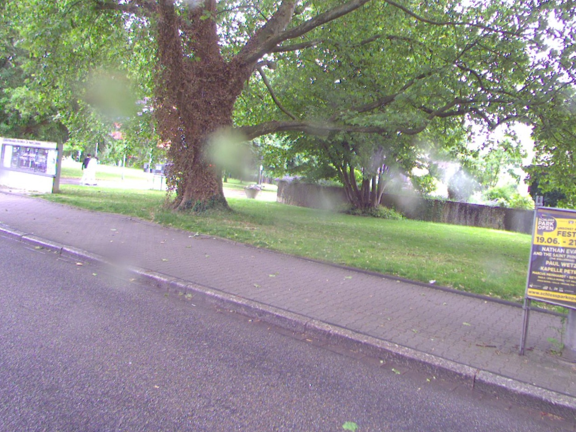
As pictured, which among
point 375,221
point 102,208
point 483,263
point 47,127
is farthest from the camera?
point 47,127

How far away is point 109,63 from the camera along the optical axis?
20738mm

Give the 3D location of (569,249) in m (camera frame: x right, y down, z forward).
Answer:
(2.76, 0.32, 4.17)

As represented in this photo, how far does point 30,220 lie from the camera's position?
11.4 m

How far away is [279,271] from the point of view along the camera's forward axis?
7.77 m

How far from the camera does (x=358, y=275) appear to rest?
8.05 metres

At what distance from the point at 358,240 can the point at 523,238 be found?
10.4m

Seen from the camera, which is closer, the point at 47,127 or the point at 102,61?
the point at 102,61

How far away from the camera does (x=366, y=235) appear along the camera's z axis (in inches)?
554

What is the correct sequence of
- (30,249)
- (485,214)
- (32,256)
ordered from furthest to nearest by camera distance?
(485,214)
(30,249)
(32,256)

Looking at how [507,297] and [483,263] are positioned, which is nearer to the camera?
[507,297]

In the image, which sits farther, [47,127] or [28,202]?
[47,127]

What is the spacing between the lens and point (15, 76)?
2929cm

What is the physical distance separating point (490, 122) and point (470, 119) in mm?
951

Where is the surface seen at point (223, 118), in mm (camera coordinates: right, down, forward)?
(-1893, -2833, 13933)

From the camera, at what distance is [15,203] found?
14.7m

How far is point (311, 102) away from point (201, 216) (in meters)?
10.1

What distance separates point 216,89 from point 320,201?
16.9m

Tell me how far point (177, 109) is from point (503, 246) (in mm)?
11229

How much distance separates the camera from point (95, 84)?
61.9ft

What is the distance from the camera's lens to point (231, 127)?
1410 centimetres

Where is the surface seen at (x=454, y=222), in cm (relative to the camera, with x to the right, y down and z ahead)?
(949, 36, 2496)

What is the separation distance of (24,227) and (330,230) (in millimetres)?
7874
